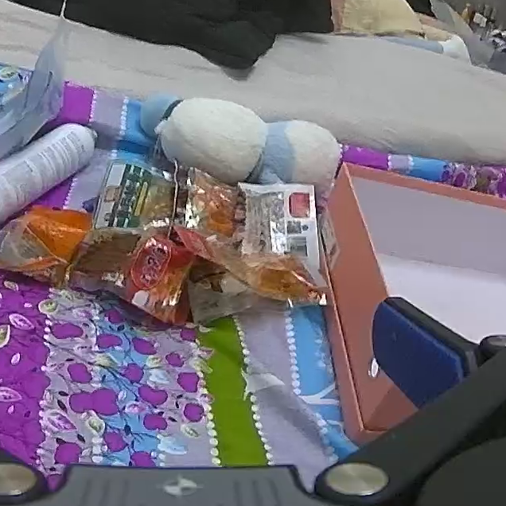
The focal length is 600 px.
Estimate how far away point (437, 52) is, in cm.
133.4
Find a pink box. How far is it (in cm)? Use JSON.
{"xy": [491, 266], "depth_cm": 73.1}
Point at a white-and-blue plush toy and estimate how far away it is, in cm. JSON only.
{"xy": [225, 140], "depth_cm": 71.4}
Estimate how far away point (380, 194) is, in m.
0.682
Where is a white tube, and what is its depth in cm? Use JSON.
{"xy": [17, 179], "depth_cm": 62.3}
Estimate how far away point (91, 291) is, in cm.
56.7
